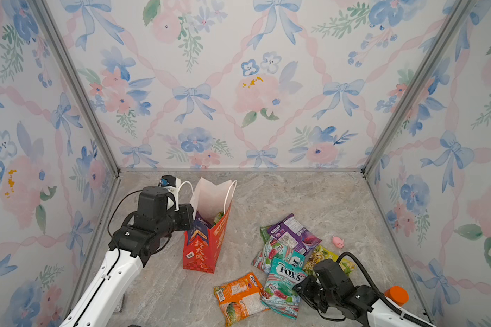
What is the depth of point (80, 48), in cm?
85.3
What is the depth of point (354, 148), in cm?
117.7
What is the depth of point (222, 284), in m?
0.875
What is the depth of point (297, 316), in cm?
81.9
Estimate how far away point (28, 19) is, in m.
0.730
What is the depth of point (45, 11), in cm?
75.3
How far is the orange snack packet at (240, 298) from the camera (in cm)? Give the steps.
Edge pixels: (234, 279), (247, 316)
Actual span ≈ 12.0 cm
Span in the image = √((247 − 234)² + (316 − 279)²) = 39 px
Focal length ≈ 260 px
Distance from the camera = focal length × actual span ÷ span in the image = 260 × 12.0 ÷ 39 = 80.0 cm
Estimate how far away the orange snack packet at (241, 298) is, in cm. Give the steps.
Edge pixels: (218, 307), (264, 290)
Actual span ≈ 16.0 cm
Span in the image = √((264 − 218)² + (307 − 290)²) = 49 px
Distance from the camera = focal length × actual span ÷ span in the image = 260 × 16.0 ÷ 49 = 84.9 cm
